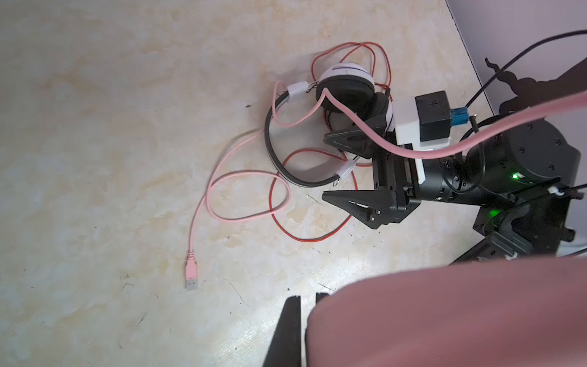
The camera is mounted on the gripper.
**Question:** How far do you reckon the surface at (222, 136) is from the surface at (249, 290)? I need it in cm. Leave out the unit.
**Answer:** 23.3

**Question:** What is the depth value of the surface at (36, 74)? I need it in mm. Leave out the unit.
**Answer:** 357

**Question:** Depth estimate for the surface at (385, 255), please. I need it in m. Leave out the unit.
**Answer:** 0.467

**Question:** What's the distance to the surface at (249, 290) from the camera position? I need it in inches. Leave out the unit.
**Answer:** 15.7

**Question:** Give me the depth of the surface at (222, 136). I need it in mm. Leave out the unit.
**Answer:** 413

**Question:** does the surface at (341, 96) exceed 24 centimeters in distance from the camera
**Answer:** Yes.

